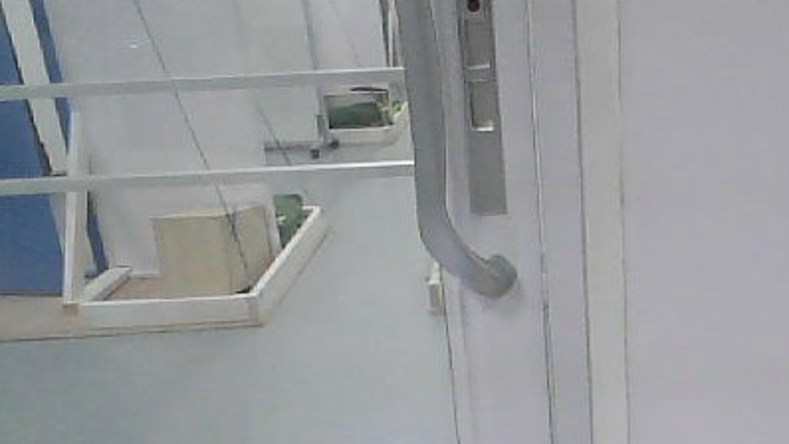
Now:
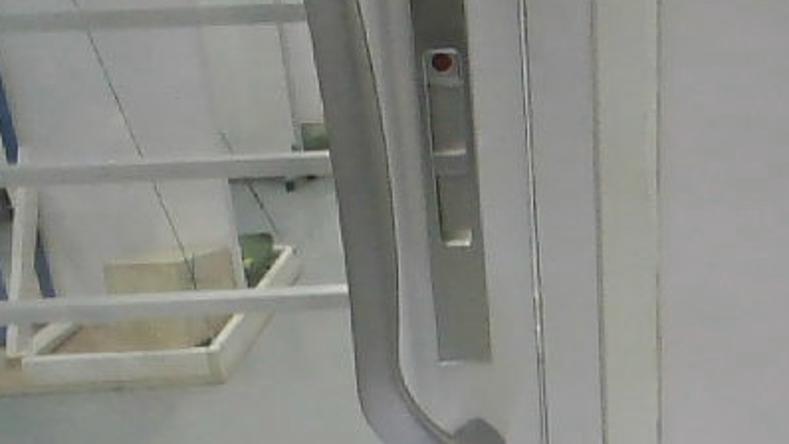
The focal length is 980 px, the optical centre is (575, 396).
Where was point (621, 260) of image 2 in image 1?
[596, 143]
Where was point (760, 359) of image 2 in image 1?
[695, 216]
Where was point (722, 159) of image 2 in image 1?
[665, 70]
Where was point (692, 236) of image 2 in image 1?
[646, 126]
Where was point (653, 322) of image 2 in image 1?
[619, 188]
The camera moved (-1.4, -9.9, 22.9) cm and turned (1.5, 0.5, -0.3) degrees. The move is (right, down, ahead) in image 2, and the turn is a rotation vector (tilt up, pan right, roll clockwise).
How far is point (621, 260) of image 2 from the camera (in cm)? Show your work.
In image 1: (596, 143)
Lens distortion: small
Without the rotation = (596, 143) rotated by (-1.5, -0.5, 0.3) degrees = (589, 170)
Shift in y = 170 − 260 = -90 px
Pixels from centre = 170 − 396 = -226 px
Depth = (focal length × move down − pixels from centre × move ahead) / shift = (980 × (-9.9) − (-226) × 22.9) / (-90) = (-9702 − (-5175.4)) / (-90) = -4526.6 / (-90) = 50.3 cm
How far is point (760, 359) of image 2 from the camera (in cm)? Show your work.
In image 1: (695, 216)
Lens distortion: small
Without the rotation = (695, 216) rotated by (-1.5, -0.5, 0.3) degrees = (687, 243)
Shift in y = 243 − 359 = -116 px
Pixels from centre = 243 − 396 = -153 px
Depth = (focal length × move down − pixels from centre × move ahead) / shift = (980 × (-9.9) − (-153) × 22.9) / (-116) = (-9702 − (-3503.7)) / (-116) = -6198.3 / (-116) = 53.4 cm
